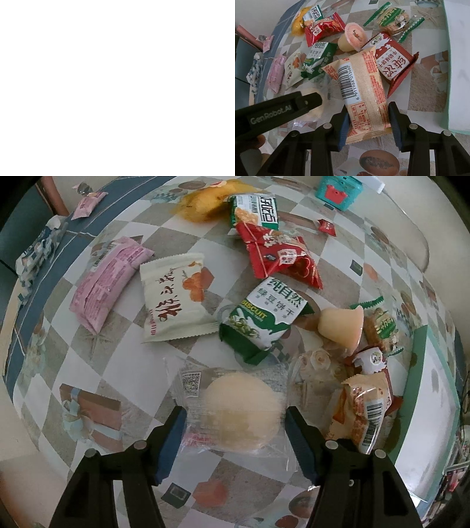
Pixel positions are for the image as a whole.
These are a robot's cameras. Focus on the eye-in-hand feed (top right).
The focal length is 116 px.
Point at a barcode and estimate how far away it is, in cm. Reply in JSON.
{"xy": [348, 84], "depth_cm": 10.3}
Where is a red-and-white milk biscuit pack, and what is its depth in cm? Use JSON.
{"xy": [391, 61], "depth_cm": 12.9}
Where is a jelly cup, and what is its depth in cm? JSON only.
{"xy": [354, 37], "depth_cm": 15.8}
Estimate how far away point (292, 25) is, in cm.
25.5
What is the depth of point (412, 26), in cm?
15.5
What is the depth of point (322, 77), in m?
0.191
